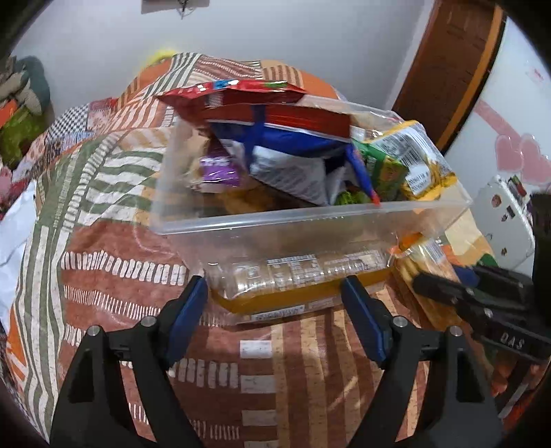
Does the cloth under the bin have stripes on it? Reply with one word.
Yes
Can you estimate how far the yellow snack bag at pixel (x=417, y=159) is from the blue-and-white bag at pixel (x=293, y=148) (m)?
~0.123 metres
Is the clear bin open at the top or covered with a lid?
Open at the top
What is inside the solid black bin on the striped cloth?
The bin is clear, not black; it holds colorful packets.
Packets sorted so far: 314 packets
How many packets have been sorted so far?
So far, 314 packets have been sorted.
